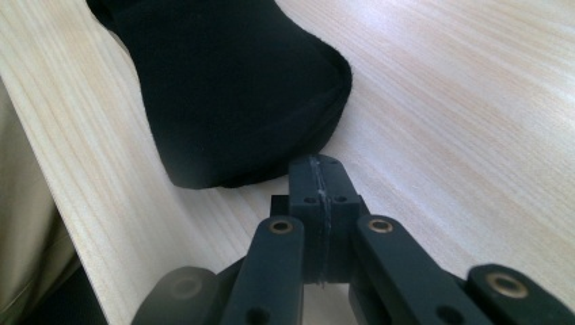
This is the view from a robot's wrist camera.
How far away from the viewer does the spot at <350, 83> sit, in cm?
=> about 13.0 centimeters
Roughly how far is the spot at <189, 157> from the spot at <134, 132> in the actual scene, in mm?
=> about 47 millimeters
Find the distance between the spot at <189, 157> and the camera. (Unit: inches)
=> about 4.4 inches
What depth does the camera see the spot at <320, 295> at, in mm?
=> about 92 millimeters
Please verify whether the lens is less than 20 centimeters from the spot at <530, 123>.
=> yep
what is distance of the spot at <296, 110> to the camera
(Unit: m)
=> about 0.114 meters
